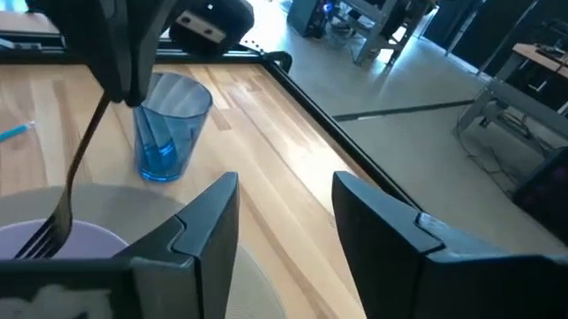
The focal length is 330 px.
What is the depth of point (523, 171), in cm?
274.8
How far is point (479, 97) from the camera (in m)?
2.732
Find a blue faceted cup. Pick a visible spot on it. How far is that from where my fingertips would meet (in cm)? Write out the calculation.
Where the fingertips would meet: at (293, 189), depth ~ 10.9 cm
Blue faceted cup: at (170, 140), depth ~ 36.8 cm
Ahead = object depth - fingertip depth = 36.8 - 10.9 = 25.9 cm
Right of the fingertips ~ -11.1 cm
Down from the fingertips ~ -1.0 cm
Distance = sqrt(ahead**2 + right**2 + down**2) = sqrt(25.9**2 + (-11.1)**2 + (-1.0)**2) = 28.2 cm
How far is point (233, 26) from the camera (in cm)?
23.2
